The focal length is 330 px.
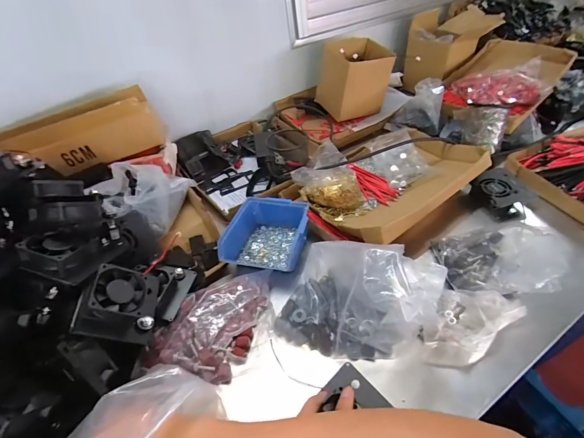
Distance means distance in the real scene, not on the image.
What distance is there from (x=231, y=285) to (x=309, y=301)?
0.13 meters

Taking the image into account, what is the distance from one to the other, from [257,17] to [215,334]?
2.423ft

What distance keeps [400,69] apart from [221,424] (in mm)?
1079

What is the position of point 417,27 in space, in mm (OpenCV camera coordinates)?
(367, -560, 941)

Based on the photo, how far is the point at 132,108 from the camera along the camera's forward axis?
2.030 ft

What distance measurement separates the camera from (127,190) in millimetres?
547

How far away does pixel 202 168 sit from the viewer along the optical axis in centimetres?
78.2

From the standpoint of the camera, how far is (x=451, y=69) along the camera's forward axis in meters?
0.89

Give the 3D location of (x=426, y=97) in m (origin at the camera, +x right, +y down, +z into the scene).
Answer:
(0.331, -0.299, 0.791)

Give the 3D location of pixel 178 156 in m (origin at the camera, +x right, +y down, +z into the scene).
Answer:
(-0.258, -0.143, 0.776)

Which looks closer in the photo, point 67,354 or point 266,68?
point 67,354

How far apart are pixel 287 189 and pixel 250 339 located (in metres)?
0.30

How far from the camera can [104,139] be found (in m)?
0.64

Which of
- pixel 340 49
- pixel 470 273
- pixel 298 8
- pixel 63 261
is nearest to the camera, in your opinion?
pixel 63 261

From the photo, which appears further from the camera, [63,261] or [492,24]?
[492,24]

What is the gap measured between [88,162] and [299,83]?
1.882 ft

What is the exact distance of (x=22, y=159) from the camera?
44.8 centimetres

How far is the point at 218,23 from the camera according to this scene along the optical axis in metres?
0.79

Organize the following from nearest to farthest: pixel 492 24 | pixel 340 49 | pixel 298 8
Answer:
pixel 340 49 → pixel 298 8 → pixel 492 24

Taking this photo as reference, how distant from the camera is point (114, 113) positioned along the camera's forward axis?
616mm

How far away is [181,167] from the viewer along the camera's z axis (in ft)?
2.51

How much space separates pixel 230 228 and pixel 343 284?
0.23m
